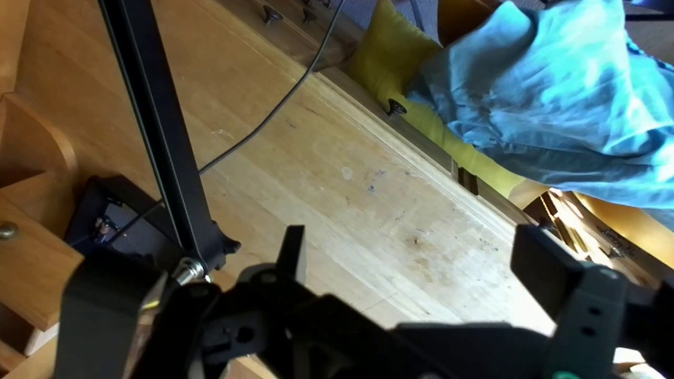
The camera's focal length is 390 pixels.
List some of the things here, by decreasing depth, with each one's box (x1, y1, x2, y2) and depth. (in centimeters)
- yellow pillow: [346, 0, 524, 197], 68.0 cm
- wooden drawer: [217, 0, 357, 68], 58.3 cm
- wooden drawer: [0, 196, 81, 371], 41.5 cm

